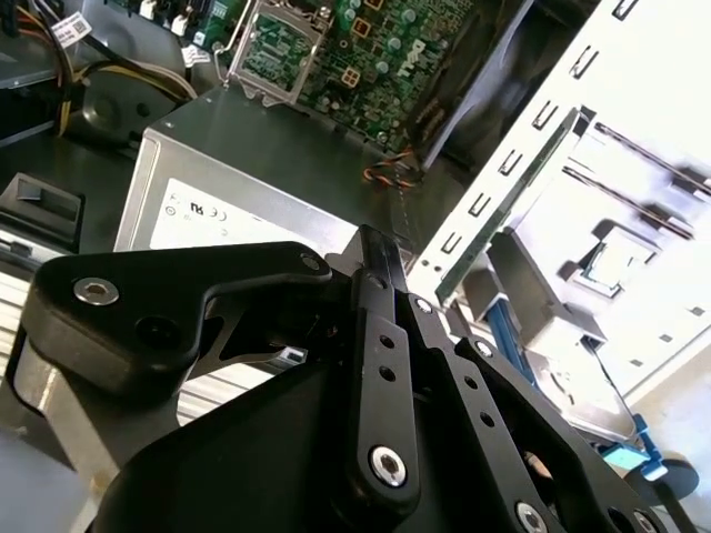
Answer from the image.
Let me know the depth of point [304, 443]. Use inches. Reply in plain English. That's 2.7 inches.
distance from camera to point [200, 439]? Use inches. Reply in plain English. About 2.4 inches from the camera.
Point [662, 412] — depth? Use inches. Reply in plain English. 67.9 inches from the camera.
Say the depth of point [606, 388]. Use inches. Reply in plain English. It's 13.9 inches away.
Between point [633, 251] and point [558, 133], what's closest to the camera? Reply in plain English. Point [558, 133] sits closer.
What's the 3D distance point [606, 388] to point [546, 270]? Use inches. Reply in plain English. Roughly 4.4 inches in a straight line.
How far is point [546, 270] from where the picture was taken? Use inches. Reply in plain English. Around 15.9 inches.
